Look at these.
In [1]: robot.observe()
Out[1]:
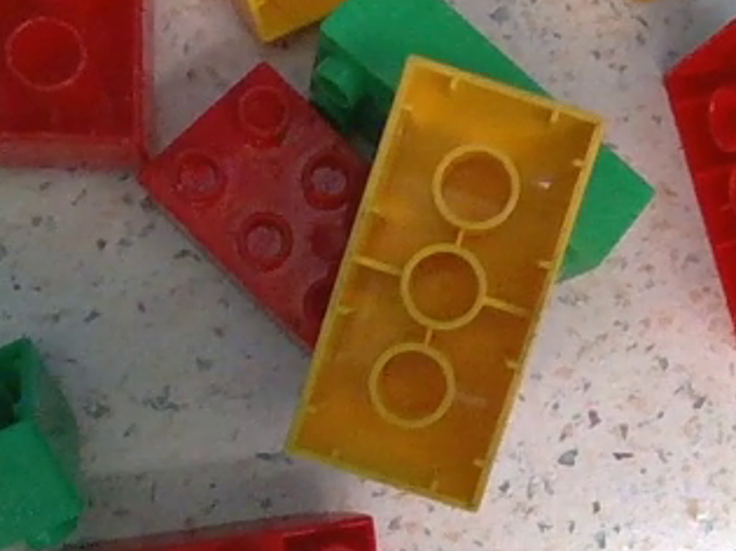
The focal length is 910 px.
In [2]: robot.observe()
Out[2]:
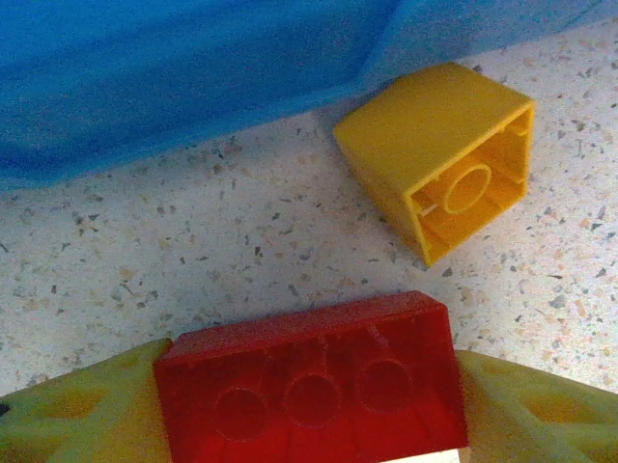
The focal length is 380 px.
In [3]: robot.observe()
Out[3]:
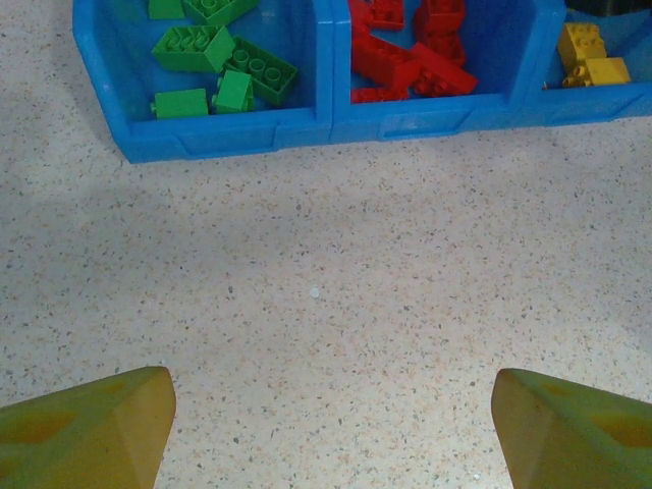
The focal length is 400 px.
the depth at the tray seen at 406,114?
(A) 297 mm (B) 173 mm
(A) 297 mm

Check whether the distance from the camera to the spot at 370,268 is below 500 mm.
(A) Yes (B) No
(A) Yes

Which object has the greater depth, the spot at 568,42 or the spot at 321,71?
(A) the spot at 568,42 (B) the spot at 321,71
(A) the spot at 568,42

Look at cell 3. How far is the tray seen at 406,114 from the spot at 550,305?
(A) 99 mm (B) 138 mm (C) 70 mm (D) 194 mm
(D) 194 mm

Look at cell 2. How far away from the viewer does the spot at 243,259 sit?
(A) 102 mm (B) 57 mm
(A) 102 mm

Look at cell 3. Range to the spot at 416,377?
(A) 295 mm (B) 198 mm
(A) 295 mm

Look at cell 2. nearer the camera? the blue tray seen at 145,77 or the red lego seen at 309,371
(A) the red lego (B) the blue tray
(B) the blue tray

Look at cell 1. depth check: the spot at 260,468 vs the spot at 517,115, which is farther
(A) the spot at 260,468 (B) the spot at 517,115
(A) the spot at 260,468

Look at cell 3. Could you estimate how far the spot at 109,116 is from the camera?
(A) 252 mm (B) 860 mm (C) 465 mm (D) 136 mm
(A) 252 mm

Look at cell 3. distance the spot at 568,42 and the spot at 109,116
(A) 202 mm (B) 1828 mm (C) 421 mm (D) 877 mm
(C) 421 mm

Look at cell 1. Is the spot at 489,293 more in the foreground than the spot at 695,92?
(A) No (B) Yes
(B) Yes

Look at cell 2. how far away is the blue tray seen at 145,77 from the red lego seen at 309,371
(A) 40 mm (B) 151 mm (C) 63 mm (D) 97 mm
(C) 63 mm

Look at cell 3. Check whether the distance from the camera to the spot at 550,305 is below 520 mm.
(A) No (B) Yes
(B) Yes

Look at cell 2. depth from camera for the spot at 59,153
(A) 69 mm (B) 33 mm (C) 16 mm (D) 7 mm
(A) 69 mm

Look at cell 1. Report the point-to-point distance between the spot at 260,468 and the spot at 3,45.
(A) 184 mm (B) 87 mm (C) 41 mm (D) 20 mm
(B) 87 mm

